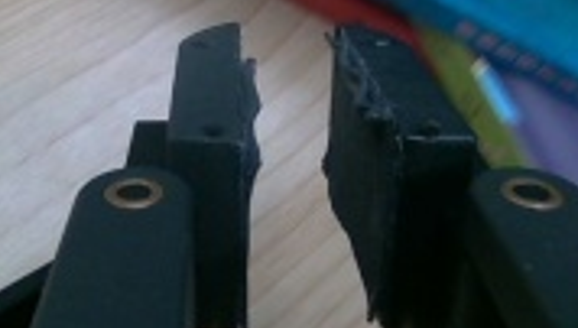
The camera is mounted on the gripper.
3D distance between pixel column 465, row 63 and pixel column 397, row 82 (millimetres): 51
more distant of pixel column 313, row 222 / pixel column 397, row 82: pixel column 313, row 222
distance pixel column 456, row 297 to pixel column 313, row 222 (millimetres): 57
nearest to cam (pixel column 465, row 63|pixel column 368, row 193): pixel column 368, row 193
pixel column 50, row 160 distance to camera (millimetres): 126
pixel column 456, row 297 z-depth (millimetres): 82
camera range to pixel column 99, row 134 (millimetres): 131
